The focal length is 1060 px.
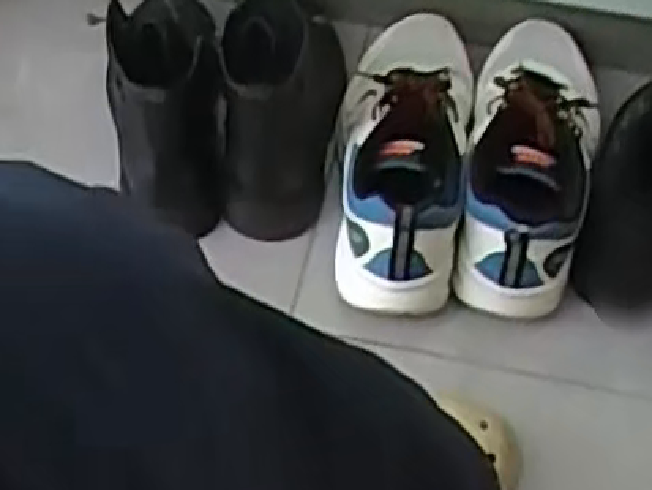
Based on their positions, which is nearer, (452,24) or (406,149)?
(406,149)

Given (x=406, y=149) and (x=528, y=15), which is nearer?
(x=406, y=149)

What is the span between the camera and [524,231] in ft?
2.48

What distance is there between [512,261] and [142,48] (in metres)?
0.34

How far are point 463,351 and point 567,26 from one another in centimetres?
31.4

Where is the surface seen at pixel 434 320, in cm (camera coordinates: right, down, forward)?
(8.4, 5.8, 81.6)

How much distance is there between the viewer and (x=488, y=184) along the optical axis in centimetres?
81.9

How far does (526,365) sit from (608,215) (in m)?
0.13

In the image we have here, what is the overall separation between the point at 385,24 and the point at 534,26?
131mm

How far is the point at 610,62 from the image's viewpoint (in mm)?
920

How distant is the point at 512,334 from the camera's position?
81.9cm

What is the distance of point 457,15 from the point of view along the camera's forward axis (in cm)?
92.4

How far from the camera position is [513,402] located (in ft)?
2.63

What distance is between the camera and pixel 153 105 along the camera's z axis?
30.15 inches

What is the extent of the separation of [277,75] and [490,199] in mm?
189

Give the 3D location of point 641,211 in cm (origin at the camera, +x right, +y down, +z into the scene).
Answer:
(23.8, -2.5, 80.2)

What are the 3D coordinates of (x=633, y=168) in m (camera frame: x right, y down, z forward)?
(0.233, -0.058, 0.806)

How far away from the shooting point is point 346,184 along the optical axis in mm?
805

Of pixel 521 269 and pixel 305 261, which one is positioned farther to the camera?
pixel 305 261

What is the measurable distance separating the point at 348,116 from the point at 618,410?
328mm

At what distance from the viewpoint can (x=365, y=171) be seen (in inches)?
32.46
